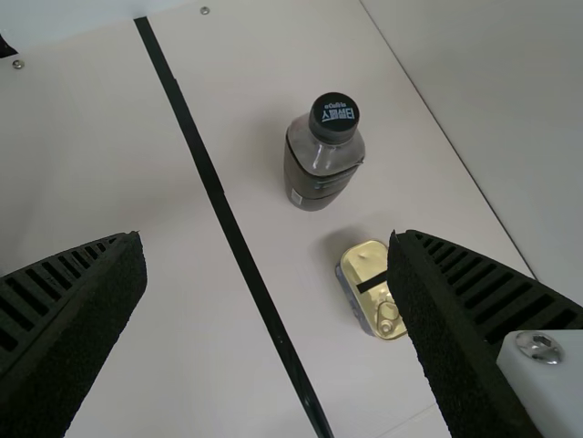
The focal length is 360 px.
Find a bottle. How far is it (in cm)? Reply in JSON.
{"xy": [324, 145], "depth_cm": 30.1}
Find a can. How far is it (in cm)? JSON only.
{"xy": [361, 269], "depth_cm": 37.3}
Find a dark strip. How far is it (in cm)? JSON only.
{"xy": [207, 172], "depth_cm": 43.9}
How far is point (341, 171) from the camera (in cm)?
32.5
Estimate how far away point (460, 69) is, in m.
0.42
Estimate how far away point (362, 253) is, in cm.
37.7
